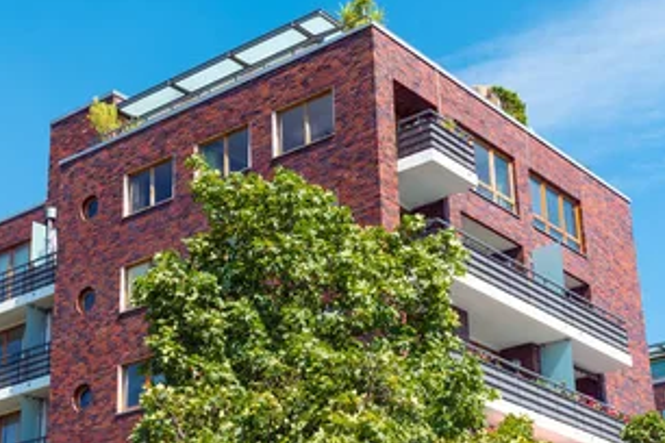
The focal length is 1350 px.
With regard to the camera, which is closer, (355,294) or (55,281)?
(355,294)

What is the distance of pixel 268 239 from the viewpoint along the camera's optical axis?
2058 cm

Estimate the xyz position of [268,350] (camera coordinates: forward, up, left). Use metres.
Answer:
(19.84, -1.91, 0.95)

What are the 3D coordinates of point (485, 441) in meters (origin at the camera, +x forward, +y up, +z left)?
(17.37, -2.85, -1.98)

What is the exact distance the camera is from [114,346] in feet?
110

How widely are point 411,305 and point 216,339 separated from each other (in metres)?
3.03

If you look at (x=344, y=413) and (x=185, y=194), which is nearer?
(x=344, y=413)

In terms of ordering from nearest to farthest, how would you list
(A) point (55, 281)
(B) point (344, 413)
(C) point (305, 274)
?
(B) point (344, 413) → (C) point (305, 274) → (A) point (55, 281)

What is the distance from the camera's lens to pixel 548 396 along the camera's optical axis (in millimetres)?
32338

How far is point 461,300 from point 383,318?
12.6 m

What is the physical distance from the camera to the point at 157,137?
115 ft

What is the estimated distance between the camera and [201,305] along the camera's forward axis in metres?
20.4

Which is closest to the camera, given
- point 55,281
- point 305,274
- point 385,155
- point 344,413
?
point 344,413

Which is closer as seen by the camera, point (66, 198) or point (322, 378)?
point (322, 378)

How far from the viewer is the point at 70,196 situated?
37024mm

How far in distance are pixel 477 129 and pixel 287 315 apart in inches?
622

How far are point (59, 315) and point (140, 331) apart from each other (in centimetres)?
375

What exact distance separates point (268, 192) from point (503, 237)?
1496 cm

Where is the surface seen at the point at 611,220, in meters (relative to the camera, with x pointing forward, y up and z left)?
(40.22, 0.02, -8.23)

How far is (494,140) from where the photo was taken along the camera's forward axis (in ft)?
116

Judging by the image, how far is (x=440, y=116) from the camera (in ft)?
108

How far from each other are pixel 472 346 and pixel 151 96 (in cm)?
1234

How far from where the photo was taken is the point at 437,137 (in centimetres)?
3118
